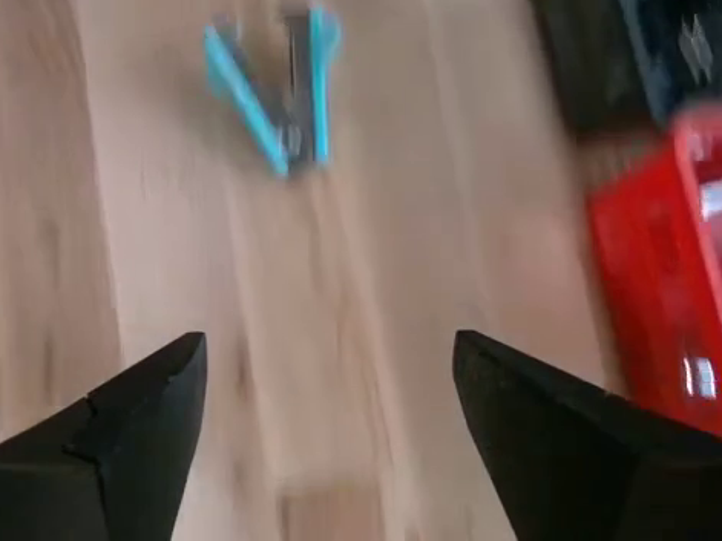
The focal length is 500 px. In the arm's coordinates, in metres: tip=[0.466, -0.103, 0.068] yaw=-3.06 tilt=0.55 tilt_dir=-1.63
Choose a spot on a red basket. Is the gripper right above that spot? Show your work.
Red basket: at (696, 281)
Where the gripper would land: (302, 353)
Offset right in the picture: about 0.111 m
Offset up in the picture: about 0.021 m
Picture right, in the arm's axes = (cos(yaw), sin(yaw)) = (cos(-3.06), sin(-3.06)) = (-0.997, -0.082)
Picture up, in the arm's axes = (-sin(yaw), cos(yaw)) = (0.082, -0.997)
Move = offset right * picture right + offset up * picture up = 0.111 * (-0.997, -0.082) + 0.021 * (0.082, -0.997) = (-0.109, -0.030) m
Goal = tip + move = (0.466, -0.103) + (-0.109, -0.030) = (0.357, -0.133) m
Distance to move = sqrt((-0.109)^2 + (-0.030)^2) = 0.113 m
Lined up (within 0.02 m)? 0.113 >= 0.02, so no
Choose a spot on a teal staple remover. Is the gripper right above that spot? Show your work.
Teal staple remover: at (302, 86)
Where the gripper would land: (302, 353)
Offset right in the picture: about -0.001 m
Offset up in the picture: about 0.094 m
Picture right, in the arm's axes = (cos(yaw), sin(yaw)) = (cos(-3.06), sin(-3.06)) = (-0.997, -0.082)
Picture up, in the arm's axes = (-sin(yaw), cos(yaw)) = (0.082, -0.997)
Move = offset right * picture right + offset up * picture up = -0.001 * (-0.997, -0.082) + 0.094 * (0.082, -0.997) = (0.009, -0.094) m
Goal = tip + move = (0.466, -0.103) + (0.009, -0.094) = (0.475, -0.197) m
Distance to move = sqrt(0.009^2 + (-0.094)^2) = 0.094 m
Lined up (within 0.02 m)? 0.094 >= 0.02, so no
